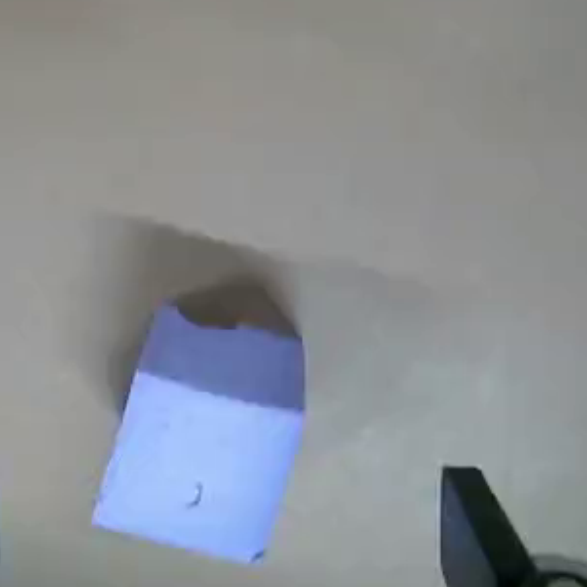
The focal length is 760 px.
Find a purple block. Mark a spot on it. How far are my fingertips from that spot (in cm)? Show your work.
Where the fingertips would meet: at (224, 472), depth ~ 15.6 cm
Purple block: at (209, 433), depth ~ 23.2 cm
Ahead = object depth - fingertip depth = 23.2 - 15.6 = 7.6 cm
Right of the fingertips ~ -0.9 cm
Down from the fingertips ~ 1.5 cm
Straight-line distance = sqrt(ahead**2 + right**2 + down**2) = sqrt(7.6**2 + (-0.9)**2 + 1.5**2) = 7.8 cm
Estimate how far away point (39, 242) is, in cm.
29.2
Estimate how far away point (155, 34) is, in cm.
27.3
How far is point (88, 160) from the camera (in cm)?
28.5
